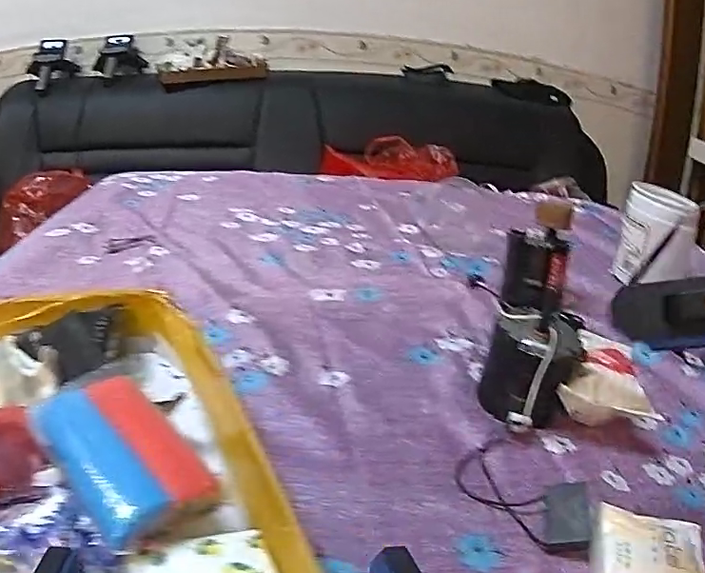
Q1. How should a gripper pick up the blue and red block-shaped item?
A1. Gently, gripping across its narrower sides.

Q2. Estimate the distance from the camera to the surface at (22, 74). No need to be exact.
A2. 1.66 m

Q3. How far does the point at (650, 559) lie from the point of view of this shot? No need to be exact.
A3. 0.22 m

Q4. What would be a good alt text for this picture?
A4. Assorted household items sit on a purple flowered cloth in front of a black padded backrest.

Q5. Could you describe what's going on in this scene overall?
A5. A surface covered with a purple floral cloth holds a scattering of everyday items, including dark cylindrical objects, a white cup-like container and a small black box with a cable. At the lower left is a yellow-edged container filled with assorted things. A black padded backrest stands behind it all, against a pale wall with a decorative border.

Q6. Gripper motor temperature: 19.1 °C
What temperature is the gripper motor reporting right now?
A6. The gripper motor is reporting 19.1 °C.

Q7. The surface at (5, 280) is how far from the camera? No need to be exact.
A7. 0.43 m

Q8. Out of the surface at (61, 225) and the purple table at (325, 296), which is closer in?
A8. the purple table at (325, 296)

